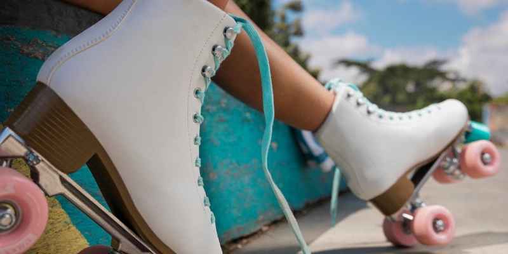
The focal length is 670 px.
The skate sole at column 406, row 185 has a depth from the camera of 96.0 centimeters.
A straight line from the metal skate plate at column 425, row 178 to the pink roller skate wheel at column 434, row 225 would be 7.4 centimeters long.
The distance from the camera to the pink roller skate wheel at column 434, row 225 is 95.8 centimeters.
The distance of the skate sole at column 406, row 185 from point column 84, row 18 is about 49.6 centimeters.
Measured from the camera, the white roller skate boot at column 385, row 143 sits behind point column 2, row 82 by 15.9 centimeters.
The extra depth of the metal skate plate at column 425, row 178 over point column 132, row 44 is 27.9 centimeters.
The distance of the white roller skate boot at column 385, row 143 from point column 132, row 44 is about 39.5 centimeters.
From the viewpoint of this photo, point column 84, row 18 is 81.9 centimeters away.
